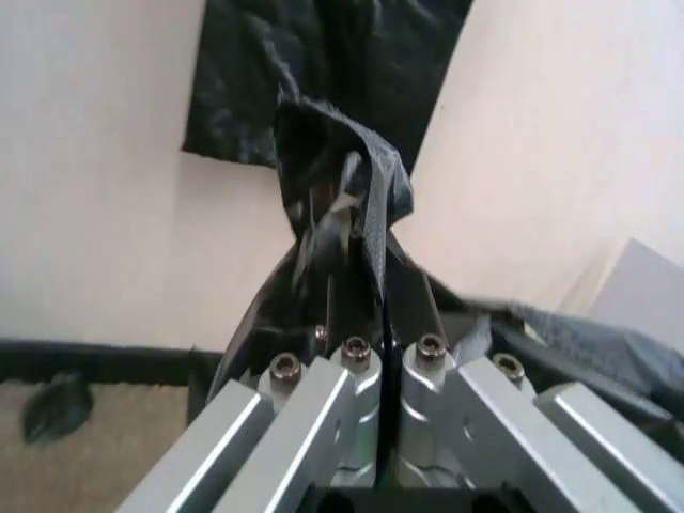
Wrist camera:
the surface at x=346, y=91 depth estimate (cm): 48
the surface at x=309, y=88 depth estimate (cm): 46
